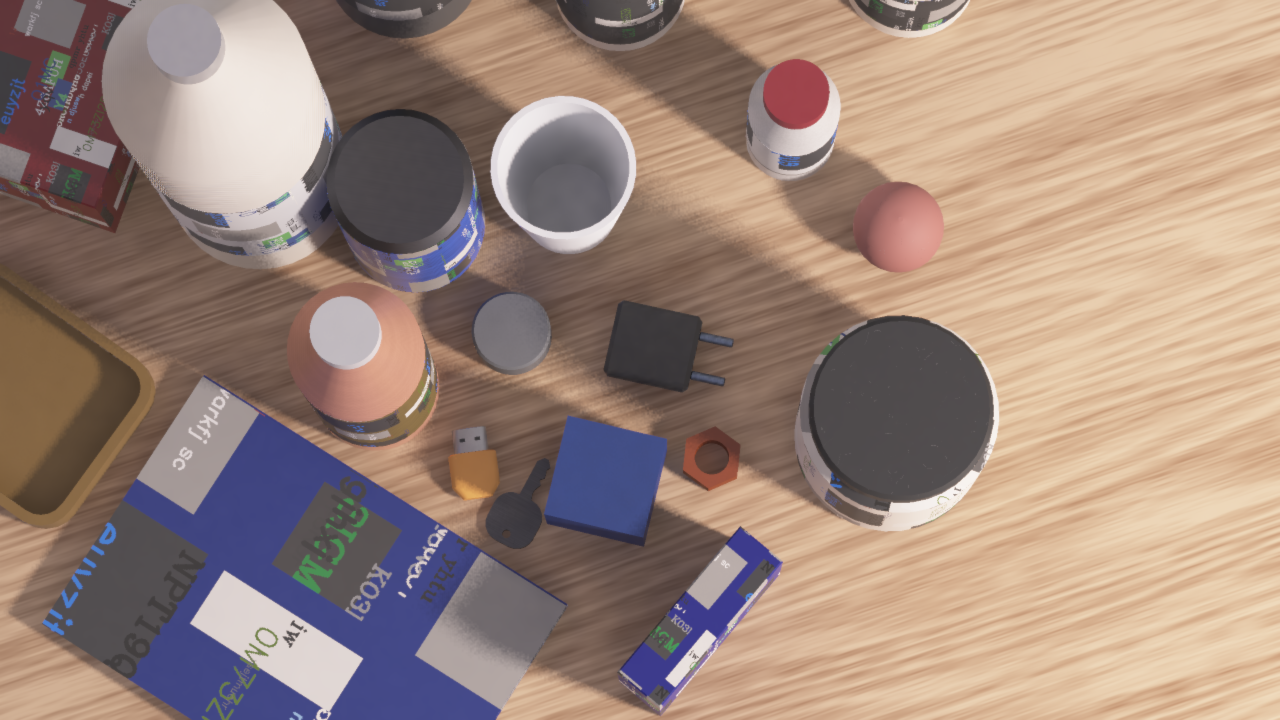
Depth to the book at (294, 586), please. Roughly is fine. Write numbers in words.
six feet
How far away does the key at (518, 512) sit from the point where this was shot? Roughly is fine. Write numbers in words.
six feet
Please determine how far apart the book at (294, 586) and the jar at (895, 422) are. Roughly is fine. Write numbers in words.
one foot
